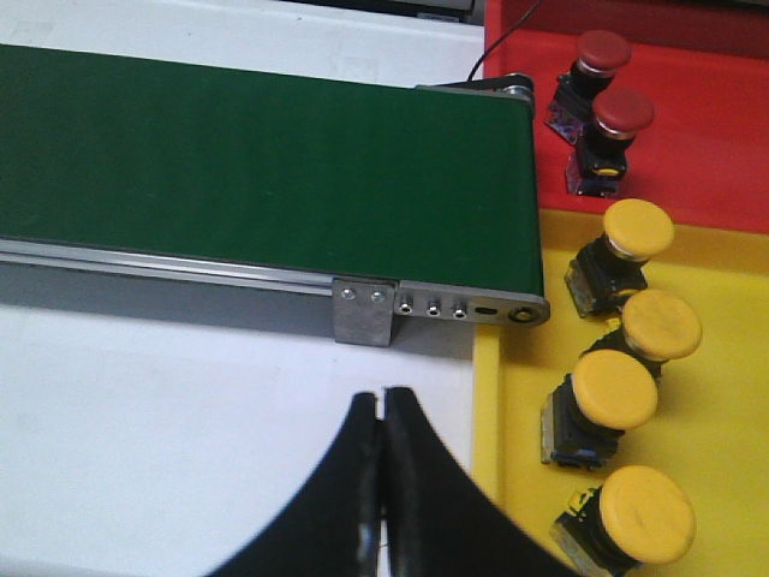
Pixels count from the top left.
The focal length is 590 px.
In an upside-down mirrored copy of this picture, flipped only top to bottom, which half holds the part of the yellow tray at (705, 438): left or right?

right

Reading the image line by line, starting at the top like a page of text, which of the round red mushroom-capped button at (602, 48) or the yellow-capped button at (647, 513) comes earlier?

the round red mushroom-capped button

